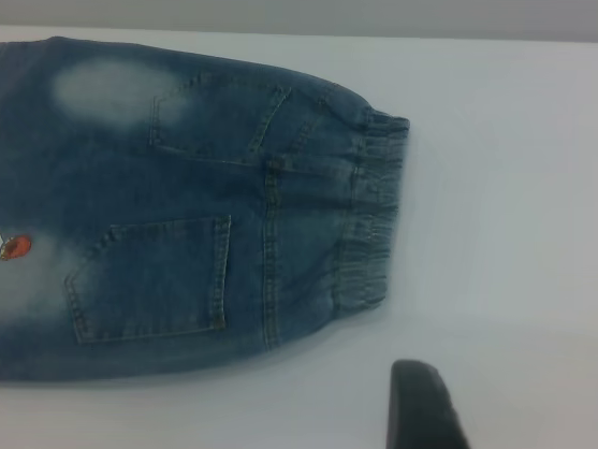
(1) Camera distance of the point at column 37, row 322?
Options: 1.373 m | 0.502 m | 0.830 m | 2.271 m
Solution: 0.502 m
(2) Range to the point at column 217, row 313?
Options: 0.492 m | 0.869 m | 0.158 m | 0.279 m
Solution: 0.492 m
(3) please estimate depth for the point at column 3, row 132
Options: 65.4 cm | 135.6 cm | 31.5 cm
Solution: 65.4 cm
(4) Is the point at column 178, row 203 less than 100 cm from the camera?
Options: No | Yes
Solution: Yes
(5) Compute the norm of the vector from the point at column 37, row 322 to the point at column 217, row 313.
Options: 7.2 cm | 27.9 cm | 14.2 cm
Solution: 14.2 cm
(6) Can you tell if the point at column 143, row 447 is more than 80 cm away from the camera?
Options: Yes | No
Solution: No
